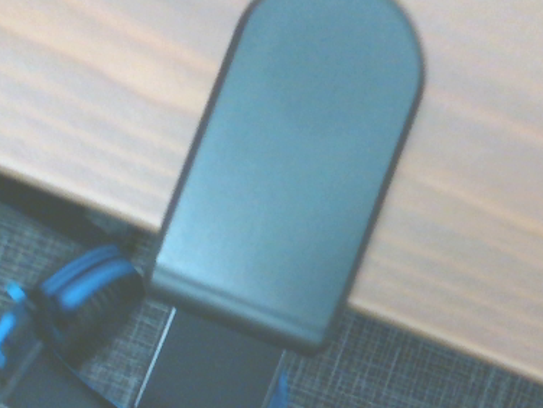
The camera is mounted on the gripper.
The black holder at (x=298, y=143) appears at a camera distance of 151 mm.
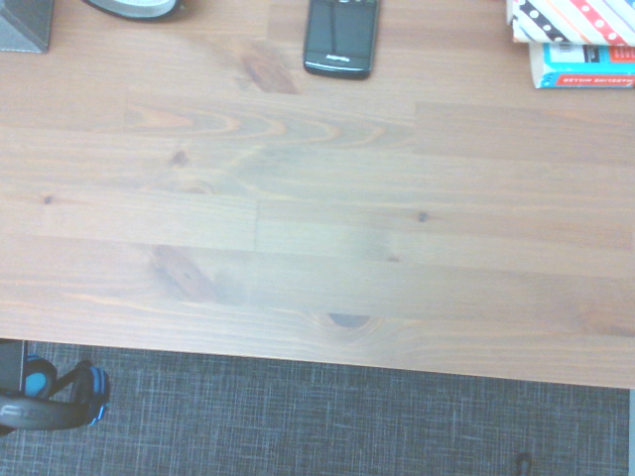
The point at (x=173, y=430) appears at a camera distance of 1341 mm.
